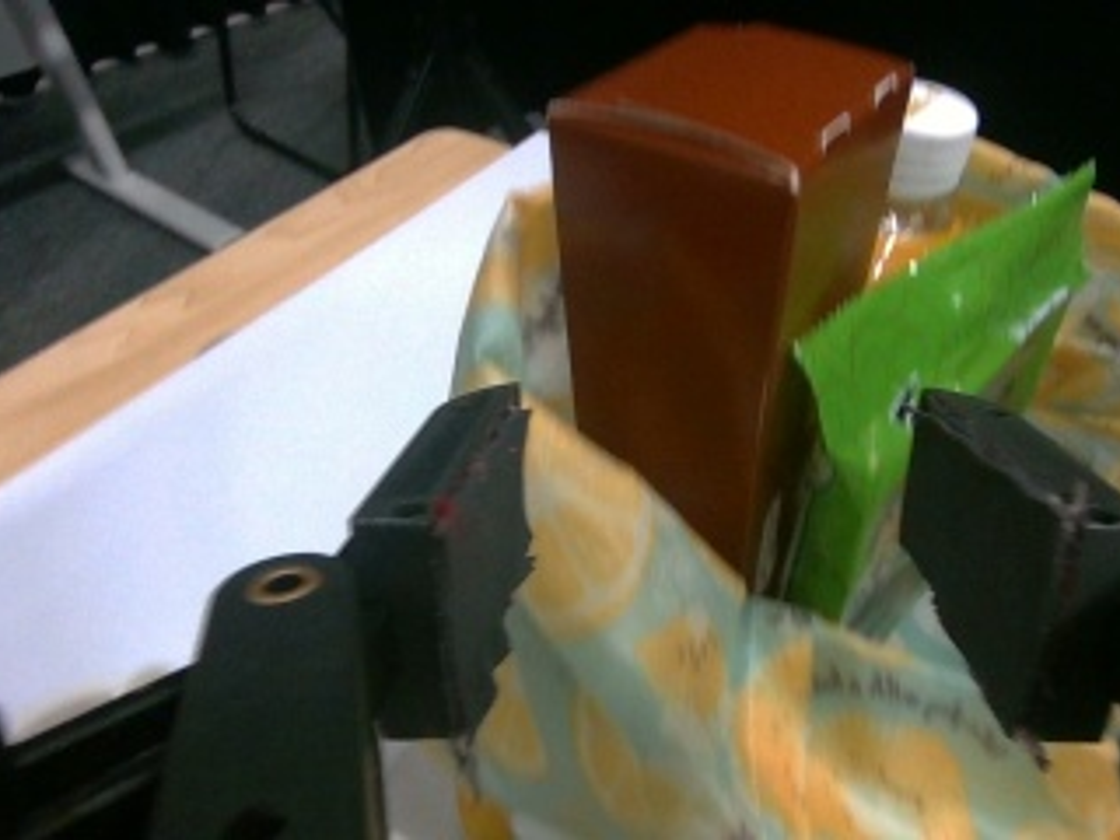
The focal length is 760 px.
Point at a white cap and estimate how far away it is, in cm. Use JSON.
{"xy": [939, 131], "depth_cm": 18.2}
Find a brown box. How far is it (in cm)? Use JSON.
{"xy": [722, 148], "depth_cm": 13.3}
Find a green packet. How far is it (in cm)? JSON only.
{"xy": [950, 327], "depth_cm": 17.1}
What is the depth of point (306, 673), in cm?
5.5
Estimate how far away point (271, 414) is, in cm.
32.7
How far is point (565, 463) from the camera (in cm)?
14.0
